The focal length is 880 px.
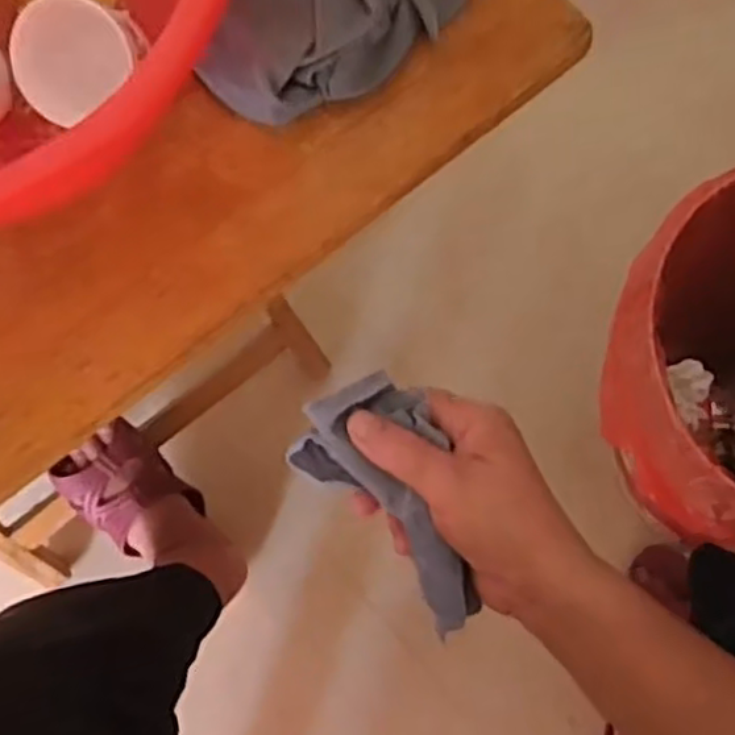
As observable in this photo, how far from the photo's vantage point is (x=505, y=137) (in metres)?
1.138

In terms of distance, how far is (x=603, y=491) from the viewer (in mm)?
920

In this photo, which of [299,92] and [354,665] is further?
[354,665]

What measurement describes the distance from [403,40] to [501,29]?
0.165 feet

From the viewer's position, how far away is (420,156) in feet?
1.458

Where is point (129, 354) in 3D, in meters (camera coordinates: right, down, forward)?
(-0.105, -0.004, 0.422)

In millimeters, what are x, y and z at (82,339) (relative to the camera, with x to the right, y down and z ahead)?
(-126, -12, 425)

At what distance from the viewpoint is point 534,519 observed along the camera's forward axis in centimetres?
36.3

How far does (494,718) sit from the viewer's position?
85.1 centimetres

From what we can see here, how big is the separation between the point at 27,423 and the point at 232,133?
167 millimetres

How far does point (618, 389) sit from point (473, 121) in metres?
0.304

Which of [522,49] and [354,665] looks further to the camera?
[354,665]

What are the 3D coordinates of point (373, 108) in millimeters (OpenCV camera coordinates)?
(6, -128, 451)

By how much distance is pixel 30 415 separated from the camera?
1.361 feet

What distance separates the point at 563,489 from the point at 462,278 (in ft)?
0.868

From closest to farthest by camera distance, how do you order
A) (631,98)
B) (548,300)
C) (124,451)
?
(124,451) → (548,300) → (631,98)

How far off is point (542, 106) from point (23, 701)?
915 mm

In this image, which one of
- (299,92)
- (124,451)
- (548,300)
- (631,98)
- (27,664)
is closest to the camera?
(299,92)

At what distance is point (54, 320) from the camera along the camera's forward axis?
0.429m

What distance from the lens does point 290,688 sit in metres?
0.883

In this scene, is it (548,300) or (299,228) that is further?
(548,300)

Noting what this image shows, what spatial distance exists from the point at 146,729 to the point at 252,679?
1.073 ft

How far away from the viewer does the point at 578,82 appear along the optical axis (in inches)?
44.40
